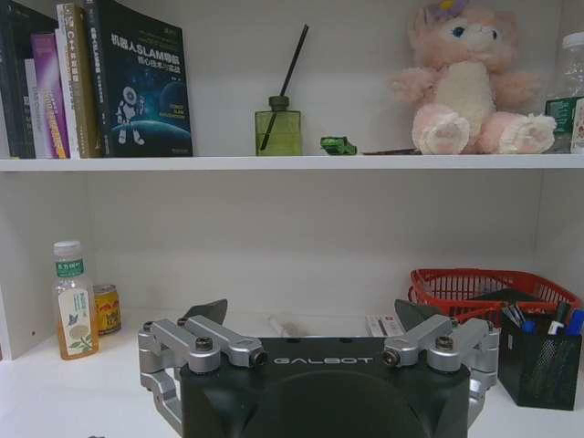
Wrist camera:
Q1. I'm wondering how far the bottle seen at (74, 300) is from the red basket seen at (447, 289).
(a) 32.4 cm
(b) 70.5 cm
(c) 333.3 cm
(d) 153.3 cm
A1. (b) 70.5 cm

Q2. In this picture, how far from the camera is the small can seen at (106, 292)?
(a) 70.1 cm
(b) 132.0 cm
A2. (a) 70.1 cm

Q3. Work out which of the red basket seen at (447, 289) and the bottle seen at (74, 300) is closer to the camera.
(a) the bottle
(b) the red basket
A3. (a) the bottle

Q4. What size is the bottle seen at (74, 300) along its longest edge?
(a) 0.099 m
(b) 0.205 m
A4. (b) 0.205 m

